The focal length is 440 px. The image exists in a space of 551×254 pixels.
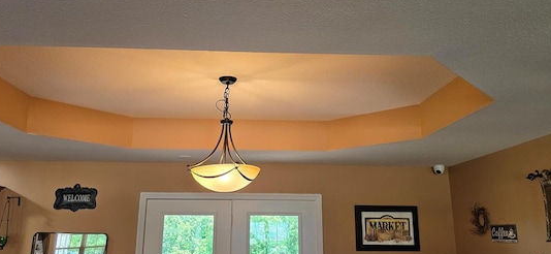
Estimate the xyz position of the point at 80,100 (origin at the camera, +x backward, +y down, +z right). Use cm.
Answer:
(-330, -20, -148)

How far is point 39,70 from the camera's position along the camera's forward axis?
2638mm

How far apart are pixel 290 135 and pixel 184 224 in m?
1.49

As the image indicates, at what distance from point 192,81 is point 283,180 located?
79.1 inches

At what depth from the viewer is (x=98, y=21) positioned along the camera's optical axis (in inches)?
59.9

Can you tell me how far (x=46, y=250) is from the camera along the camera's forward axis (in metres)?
4.24

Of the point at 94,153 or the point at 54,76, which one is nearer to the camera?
the point at 54,76

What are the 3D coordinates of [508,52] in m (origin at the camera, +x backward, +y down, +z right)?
(-1.82, -0.31, 0.95)

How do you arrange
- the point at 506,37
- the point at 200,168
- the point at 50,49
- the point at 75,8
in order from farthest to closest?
the point at 200,168
the point at 50,49
the point at 506,37
the point at 75,8

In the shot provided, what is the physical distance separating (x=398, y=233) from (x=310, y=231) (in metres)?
0.92

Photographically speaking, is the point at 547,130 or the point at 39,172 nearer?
the point at 547,130

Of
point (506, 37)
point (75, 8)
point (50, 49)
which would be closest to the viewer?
point (75, 8)

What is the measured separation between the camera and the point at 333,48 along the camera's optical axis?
5.83 ft

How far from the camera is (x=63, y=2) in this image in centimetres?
138

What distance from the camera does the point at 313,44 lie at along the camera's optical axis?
1.74m

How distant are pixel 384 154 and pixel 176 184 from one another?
81.9 inches

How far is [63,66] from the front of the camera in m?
2.55

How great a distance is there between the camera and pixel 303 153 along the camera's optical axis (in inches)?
157

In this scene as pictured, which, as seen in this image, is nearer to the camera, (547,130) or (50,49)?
(50,49)

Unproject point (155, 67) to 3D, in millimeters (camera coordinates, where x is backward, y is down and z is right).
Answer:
(-2604, -353, -717)

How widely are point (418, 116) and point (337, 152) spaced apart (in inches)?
32.6

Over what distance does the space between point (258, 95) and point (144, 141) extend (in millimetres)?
1252

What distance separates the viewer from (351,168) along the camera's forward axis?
4669 mm
